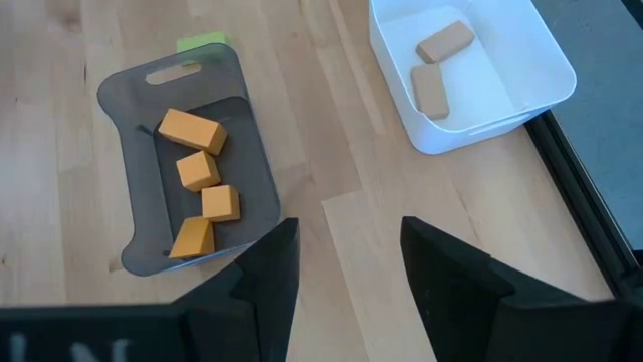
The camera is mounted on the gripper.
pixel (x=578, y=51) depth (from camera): 1256 millimetres.
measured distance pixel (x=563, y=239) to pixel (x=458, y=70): 215 millimetres.
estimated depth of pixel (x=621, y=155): 1129 millimetres.
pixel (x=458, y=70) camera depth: 384 millimetres.
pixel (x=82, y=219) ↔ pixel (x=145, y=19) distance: 267 millimetres.
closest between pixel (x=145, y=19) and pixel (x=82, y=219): Pixel (x=82, y=219).
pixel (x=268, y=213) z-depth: 343 millimetres.
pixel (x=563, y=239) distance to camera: 326 millimetres.
